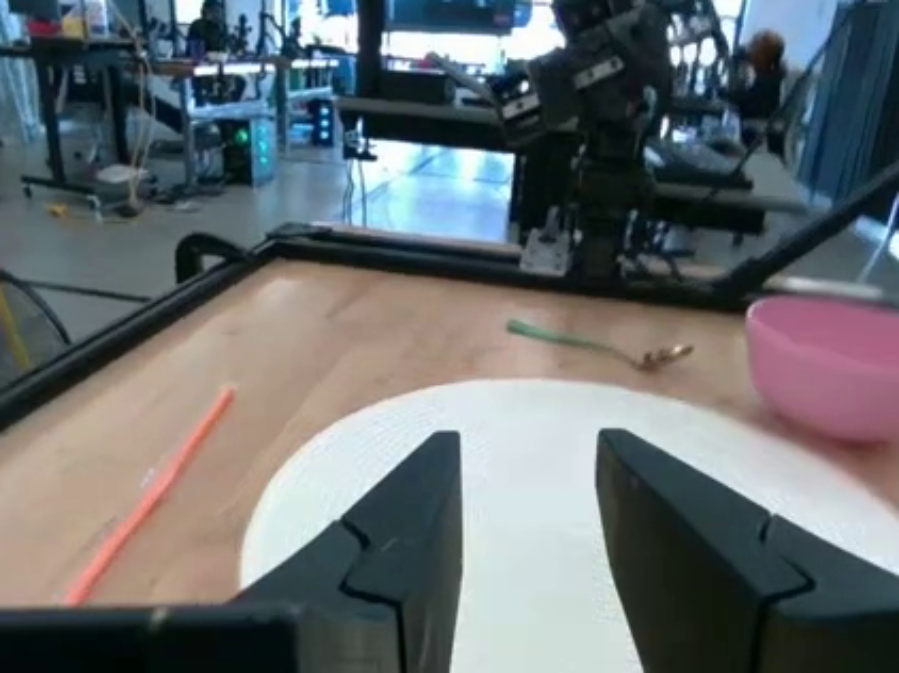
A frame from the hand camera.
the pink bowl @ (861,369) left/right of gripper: right
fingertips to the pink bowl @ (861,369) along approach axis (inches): 12.0
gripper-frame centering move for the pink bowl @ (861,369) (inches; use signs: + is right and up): 9.5, -4.5
